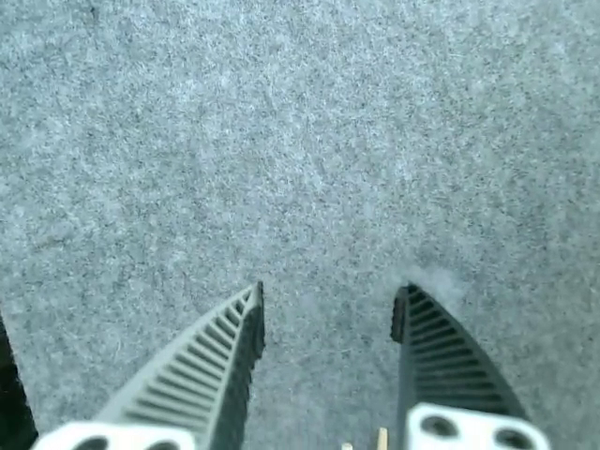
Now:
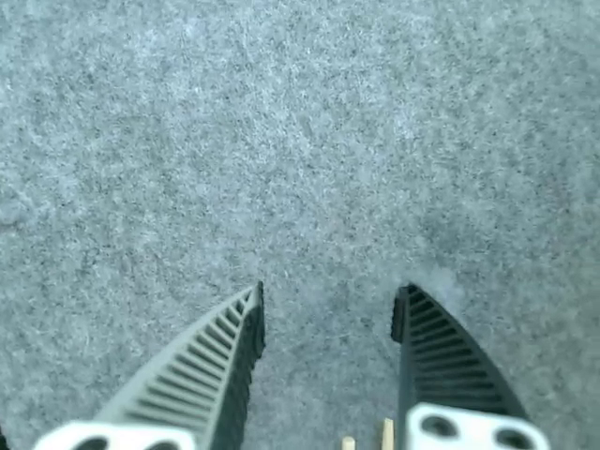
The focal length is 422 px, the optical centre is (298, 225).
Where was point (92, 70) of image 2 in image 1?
[139, 111]
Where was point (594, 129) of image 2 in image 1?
[569, 178]
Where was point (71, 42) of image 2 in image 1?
[123, 87]
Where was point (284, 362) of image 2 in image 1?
[292, 372]
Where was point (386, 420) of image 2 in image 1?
[381, 429]
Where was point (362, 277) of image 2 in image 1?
[363, 298]
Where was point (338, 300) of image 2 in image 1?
[342, 319]
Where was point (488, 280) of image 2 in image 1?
[475, 306]
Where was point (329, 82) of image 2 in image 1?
[341, 129]
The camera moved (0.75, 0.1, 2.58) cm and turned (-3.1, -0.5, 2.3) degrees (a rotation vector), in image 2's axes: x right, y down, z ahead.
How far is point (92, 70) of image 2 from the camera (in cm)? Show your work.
In image 1: (139, 111)
Lens distortion: small
Without the rotation = (139, 111) rotated by (3.1, 0.5, -2.3) degrees = (136, 93)
Disparity in x = 136 - 92 = 44 px
Pixels from centre = 136 - 298 = -162 px
Depth = (focal length · move right - pixels from centre · move ahead) / disparity = (422 · 0.75 - (-162) · 2.58) / 44 = (316.5 - (-417.96)) / 44 = 734.46 / 44 = 16.7 cm
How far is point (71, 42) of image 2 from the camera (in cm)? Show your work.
In image 1: (123, 87)
Lens distortion: small
Without the rotation = (123, 87) rotated by (3.1, 0.5, -2.3) degrees = (118, 69)
Disparity in x = 118 - 71 = 47 px
Pixels from centre = 118 - 298 = -180 px
Depth = (focal length · move right - pixels from centre · move ahead) / disparity = (422 · 0.75 - (-180) · 2.58) / 47 = (316.5 - (-464.4)) / 47 = 780.9 / 47 = 16.6 cm
